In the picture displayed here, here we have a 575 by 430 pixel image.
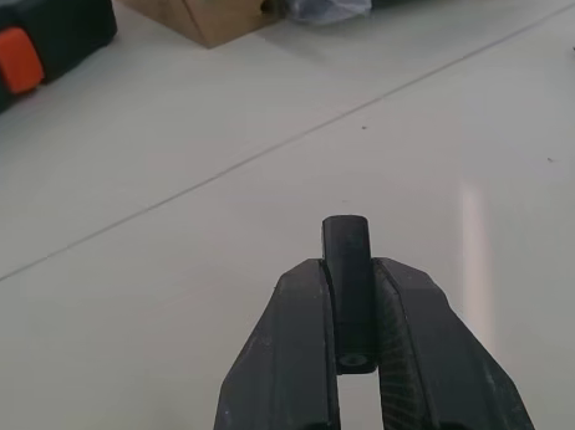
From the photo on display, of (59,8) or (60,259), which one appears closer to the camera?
(60,259)

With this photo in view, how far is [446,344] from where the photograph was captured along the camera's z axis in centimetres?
6.7

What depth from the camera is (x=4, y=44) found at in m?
0.371

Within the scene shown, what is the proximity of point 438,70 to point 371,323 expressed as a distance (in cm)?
31.7

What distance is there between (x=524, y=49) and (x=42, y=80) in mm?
379

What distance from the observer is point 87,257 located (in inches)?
9.75

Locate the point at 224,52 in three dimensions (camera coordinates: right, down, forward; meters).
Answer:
(-0.053, -0.137, 0.424)

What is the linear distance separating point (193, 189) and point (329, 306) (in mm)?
215

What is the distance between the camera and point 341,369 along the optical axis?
86 millimetres

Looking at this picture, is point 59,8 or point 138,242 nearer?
point 138,242

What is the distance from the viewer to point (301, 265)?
0.093 meters

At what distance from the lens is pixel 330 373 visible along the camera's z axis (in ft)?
0.207

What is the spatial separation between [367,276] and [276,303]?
0.022m

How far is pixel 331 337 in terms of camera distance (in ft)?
0.231

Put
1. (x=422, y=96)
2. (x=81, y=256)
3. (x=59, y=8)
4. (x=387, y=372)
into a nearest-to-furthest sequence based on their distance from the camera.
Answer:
(x=387, y=372) → (x=81, y=256) → (x=422, y=96) → (x=59, y=8)

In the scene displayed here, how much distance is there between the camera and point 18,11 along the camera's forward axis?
1.246ft

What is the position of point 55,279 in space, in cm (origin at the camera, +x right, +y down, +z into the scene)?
(-11.2, 3.1, 23.9)

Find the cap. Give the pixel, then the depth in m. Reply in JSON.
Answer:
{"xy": [350, 279], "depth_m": 0.091}
